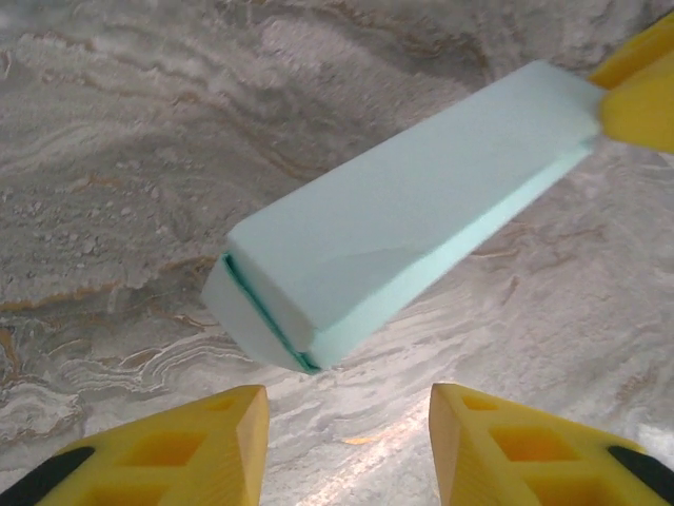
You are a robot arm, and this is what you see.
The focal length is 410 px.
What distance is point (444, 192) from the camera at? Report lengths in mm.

119 mm or so.

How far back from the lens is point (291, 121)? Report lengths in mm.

Close to 235 mm.

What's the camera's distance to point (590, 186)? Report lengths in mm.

The camera is 319 mm from point (590, 186).

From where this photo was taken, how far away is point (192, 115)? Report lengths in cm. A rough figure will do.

Estimated at 21 cm.

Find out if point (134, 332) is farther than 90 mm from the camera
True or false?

true

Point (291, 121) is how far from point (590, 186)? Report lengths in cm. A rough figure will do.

My estimate is 24 cm.

